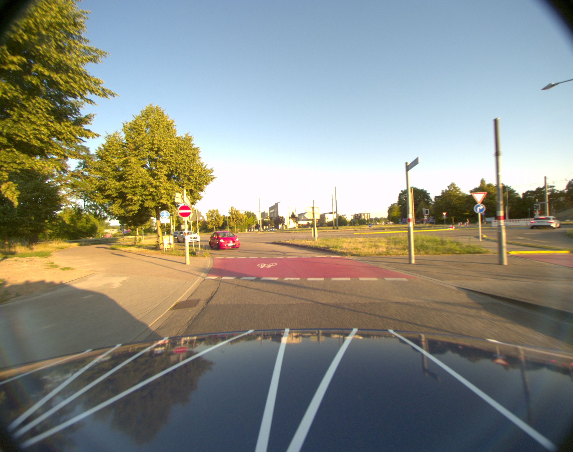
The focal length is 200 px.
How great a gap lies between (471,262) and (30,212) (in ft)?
104

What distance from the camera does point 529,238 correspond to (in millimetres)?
14480

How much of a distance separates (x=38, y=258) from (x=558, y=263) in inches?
1102

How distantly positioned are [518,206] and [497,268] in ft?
345

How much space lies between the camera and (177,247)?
19.3m

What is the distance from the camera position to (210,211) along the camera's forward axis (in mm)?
71745

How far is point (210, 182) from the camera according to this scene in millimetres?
17892

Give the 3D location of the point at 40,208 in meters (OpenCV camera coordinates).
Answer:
(-22.42, -1.75, 18.24)

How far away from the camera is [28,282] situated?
7.46m

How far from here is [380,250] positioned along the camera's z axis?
34.3ft

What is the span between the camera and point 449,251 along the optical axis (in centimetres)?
909

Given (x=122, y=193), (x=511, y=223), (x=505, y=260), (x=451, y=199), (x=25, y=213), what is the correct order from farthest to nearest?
(x=451, y=199)
(x=511, y=223)
(x=25, y=213)
(x=122, y=193)
(x=505, y=260)

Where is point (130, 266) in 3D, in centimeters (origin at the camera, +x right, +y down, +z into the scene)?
(-787, 190, 1005)

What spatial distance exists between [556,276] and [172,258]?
1596 cm

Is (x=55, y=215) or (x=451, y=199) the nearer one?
(x=55, y=215)

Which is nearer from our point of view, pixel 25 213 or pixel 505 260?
pixel 505 260

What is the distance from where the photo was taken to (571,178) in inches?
2981

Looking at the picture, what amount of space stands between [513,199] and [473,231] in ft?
278

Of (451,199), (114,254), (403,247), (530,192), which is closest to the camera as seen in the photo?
(403,247)

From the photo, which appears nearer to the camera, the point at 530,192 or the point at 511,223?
the point at 511,223

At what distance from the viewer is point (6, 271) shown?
9.51m

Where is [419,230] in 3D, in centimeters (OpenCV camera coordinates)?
(1673, 35, 2557)

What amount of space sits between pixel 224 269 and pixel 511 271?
971 centimetres
